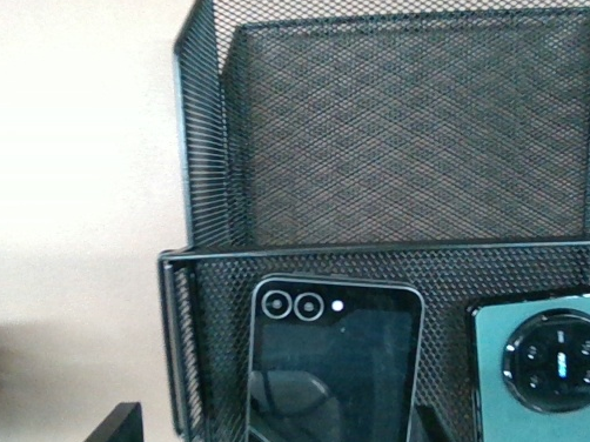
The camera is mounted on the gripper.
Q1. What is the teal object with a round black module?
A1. It is a smartphone seen from the back.

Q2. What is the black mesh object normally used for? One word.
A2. Storage

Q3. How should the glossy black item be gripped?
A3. Gently by its side edges, avoiding the lenses.

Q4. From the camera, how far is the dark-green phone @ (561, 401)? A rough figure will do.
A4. Roughly 19 cm.

